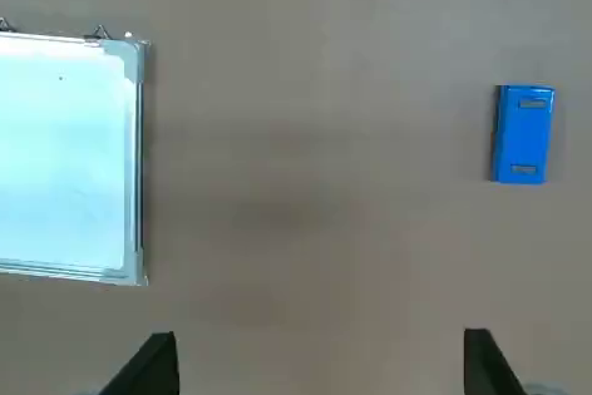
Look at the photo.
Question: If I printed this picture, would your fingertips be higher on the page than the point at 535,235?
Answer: no

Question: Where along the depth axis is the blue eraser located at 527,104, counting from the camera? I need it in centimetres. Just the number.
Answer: 52.4

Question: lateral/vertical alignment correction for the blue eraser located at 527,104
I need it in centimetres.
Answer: 19.7 to the right, 7.4 up

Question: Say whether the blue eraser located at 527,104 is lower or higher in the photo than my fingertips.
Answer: higher

